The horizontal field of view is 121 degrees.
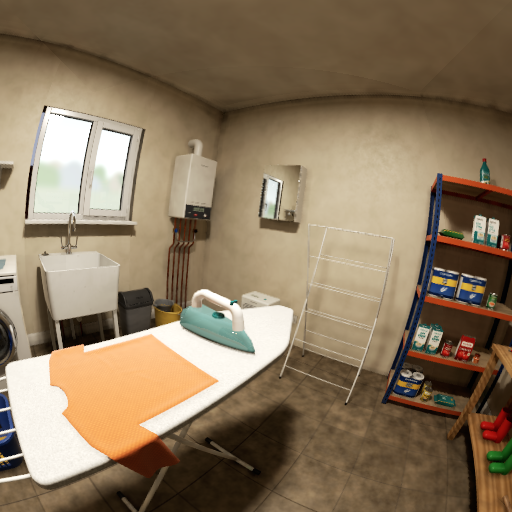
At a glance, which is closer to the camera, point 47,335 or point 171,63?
point 47,335

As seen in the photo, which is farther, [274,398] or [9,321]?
[274,398]

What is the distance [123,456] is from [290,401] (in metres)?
1.591

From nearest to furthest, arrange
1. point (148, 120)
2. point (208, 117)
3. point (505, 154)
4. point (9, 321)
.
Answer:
1. point (9, 321)
2. point (505, 154)
3. point (148, 120)
4. point (208, 117)

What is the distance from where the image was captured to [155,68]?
1.752 m

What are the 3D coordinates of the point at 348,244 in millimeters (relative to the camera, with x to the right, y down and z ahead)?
(856, -106, 2125)

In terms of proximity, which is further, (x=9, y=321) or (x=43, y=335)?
(x=43, y=335)

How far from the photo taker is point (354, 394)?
1.664 m

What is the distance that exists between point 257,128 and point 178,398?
9.319 feet

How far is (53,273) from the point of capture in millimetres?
1103

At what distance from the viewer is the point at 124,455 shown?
0.859 ft

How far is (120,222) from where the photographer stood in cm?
198.9

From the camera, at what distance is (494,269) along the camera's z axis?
1.340m

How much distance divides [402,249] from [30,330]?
3407 mm

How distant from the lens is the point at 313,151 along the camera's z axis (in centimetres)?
225.1

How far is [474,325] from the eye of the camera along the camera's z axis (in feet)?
4.744

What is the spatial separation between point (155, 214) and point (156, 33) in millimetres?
1820

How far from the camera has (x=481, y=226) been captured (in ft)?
3.697

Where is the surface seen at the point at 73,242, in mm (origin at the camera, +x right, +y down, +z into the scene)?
(-1636, -121, 1735)

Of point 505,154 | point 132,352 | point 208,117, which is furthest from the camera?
point 208,117

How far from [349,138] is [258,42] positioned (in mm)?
1225

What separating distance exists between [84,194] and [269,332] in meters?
2.008

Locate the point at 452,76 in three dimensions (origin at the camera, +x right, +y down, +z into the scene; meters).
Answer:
(1.571, -1.435, 1.079)
